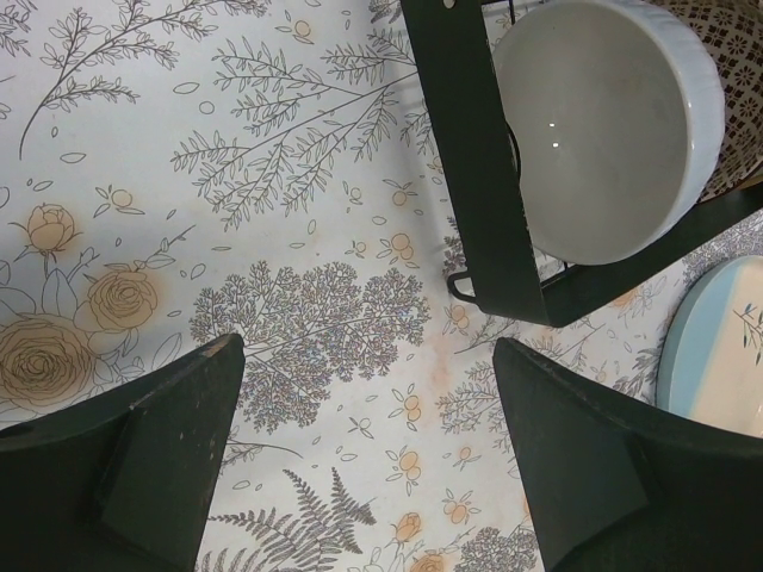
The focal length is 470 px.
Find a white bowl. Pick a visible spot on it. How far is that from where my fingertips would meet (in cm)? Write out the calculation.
Where the fingertips would meet: at (367, 347), depth ≈ 14.9 cm
White bowl: at (610, 84), depth ≈ 19.9 cm
Forward = object depth − fingertip depth = 19.9 − 14.9 = 5.0 cm
Right of the fingertips ≈ 10.4 cm
Down from the fingertips ≈ -10.7 cm
Total distance = √(forward² + right² + down²) = √(5.0² + 10.4² + (-10.7)²) = 15.7 cm
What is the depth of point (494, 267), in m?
0.233
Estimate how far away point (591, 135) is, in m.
0.229
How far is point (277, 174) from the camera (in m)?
0.228
